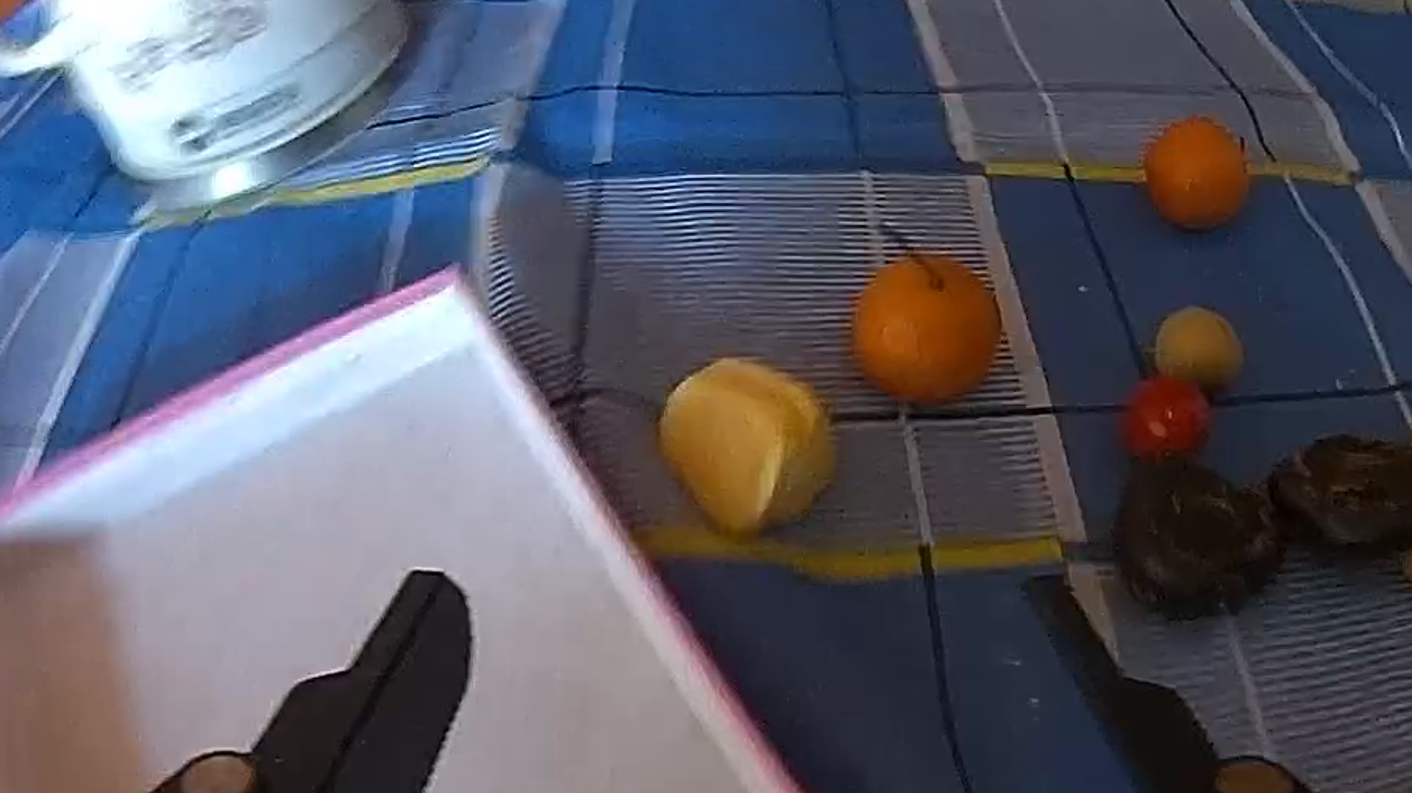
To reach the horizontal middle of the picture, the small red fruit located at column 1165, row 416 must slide left.
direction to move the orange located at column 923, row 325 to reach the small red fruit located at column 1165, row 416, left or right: right
